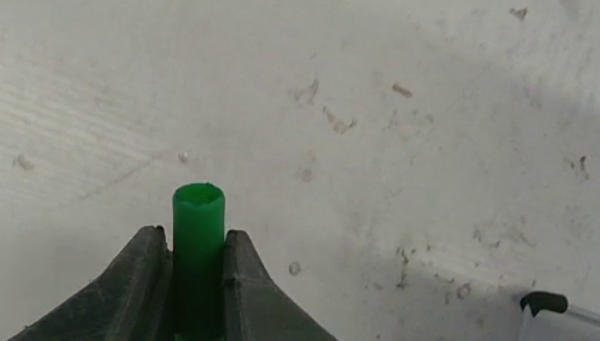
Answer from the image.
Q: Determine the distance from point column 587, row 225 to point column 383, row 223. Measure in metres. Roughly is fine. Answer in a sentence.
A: My estimate is 0.14 m.
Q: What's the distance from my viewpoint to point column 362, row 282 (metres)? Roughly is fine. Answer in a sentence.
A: The camera is 0.32 m from point column 362, row 282.
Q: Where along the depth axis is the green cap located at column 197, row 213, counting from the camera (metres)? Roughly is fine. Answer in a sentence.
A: Its depth is about 0.12 m.
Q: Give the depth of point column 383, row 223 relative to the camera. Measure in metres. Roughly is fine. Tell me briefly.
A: Around 0.33 m.
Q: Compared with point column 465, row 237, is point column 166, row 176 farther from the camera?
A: no
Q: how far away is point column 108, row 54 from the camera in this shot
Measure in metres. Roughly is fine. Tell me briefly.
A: Around 0.27 m.
